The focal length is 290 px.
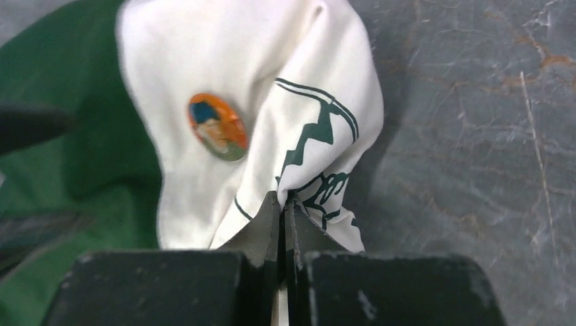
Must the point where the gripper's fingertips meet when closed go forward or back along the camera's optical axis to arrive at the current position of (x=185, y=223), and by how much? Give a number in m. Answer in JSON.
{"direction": "forward", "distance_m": 0.035}

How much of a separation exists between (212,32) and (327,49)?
6.7cm

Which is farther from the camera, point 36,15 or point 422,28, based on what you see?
point 36,15

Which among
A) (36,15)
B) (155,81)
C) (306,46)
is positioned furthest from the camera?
(36,15)

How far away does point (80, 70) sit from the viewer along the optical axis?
0.639 feet

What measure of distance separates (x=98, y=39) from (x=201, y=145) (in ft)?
0.333

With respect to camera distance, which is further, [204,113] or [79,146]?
[79,146]

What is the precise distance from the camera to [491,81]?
0.470 feet

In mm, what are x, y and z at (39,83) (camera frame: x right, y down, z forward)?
(-174, -57, 204)

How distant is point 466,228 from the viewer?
0.149m

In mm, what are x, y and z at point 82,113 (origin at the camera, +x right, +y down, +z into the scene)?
(-137, -34, 195)

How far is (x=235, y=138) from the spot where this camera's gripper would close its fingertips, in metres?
0.046

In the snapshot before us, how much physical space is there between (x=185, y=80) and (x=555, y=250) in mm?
208

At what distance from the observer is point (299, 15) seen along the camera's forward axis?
14.1cm

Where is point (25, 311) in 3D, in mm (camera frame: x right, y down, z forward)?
(-239, 135, 268)

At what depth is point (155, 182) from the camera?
0.195 metres

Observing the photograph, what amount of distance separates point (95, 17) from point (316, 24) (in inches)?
6.27

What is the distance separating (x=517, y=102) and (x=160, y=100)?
0.631 feet

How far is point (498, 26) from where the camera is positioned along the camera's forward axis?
14.1cm

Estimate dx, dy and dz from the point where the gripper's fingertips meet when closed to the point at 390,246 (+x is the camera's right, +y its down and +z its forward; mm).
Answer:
(59, 29, 13)

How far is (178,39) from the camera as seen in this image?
0.168 m

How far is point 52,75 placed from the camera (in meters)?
0.202

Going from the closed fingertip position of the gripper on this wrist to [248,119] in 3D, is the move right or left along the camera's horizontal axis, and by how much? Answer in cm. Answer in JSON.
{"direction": "left", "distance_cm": 2.0}

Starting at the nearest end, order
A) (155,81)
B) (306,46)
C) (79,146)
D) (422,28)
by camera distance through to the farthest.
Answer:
(306,46), (422,28), (155,81), (79,146)

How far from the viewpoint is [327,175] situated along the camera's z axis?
5.54 inches

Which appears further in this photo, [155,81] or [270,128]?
[155,81]

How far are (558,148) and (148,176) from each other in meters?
0.227
